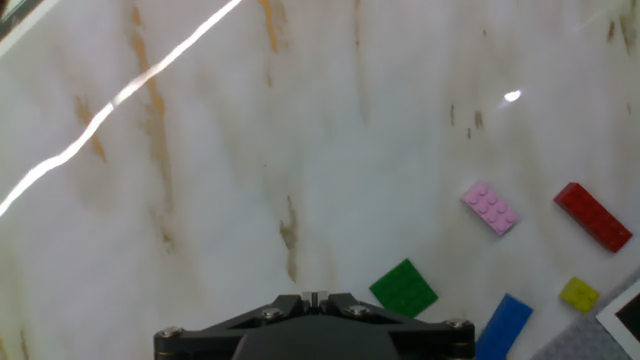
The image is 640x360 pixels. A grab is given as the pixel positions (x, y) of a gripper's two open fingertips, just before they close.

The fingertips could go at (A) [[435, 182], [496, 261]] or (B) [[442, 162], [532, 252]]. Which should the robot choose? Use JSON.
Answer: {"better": "B", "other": "slips"}

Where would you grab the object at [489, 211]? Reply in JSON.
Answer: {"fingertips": [[465, 228], [509, 185]]}

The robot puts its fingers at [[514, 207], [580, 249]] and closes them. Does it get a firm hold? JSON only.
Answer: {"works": false, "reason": "misses"}

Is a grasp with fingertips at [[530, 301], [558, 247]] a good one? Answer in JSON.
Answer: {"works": false, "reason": "misses"}

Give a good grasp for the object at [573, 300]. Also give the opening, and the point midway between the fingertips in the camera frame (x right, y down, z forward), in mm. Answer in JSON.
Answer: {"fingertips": [[553, 276], [601, 311]], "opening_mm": 38, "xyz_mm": [163, 75, 290]}

